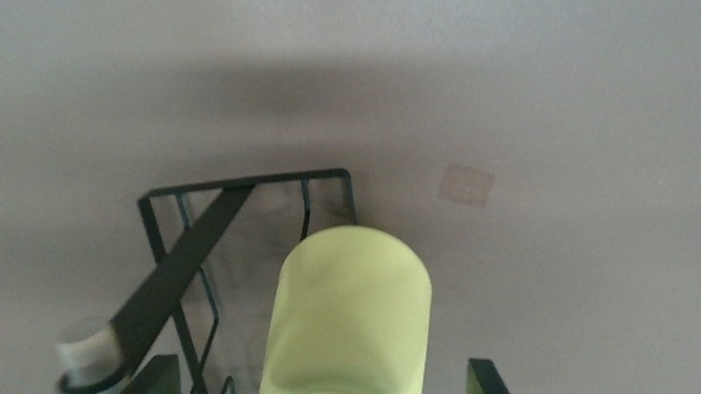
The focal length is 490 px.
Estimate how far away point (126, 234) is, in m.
0.318
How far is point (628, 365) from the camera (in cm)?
33.6
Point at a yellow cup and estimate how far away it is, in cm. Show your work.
Position in the image: (347, 337)
Endpoints: (268, 343), (423, 366)
Size in pixels = sqrt((423 - 268)^2 + (366 - 343)^2) = 157 px
Real size: about 6.1 cm
Depth = focal length * real size / size in pixels = 490 * 6.1 / 157 = 19.0 cm
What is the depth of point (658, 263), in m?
0.309
